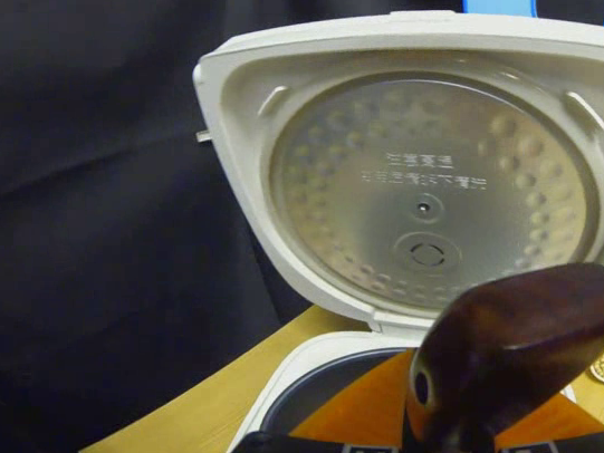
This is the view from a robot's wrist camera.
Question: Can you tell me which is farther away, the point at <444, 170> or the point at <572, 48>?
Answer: the point at <444, 170>

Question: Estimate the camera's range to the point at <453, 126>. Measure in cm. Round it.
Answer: roughly 15 centimeters

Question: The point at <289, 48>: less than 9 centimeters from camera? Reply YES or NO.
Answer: NO

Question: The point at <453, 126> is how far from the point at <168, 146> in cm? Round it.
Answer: roughly 87 centimeters

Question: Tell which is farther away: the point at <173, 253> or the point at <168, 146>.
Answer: the point at <173, 253>

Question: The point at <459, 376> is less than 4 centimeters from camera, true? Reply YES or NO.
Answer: NO

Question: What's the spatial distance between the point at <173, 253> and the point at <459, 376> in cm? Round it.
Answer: roughly 105 centimeters

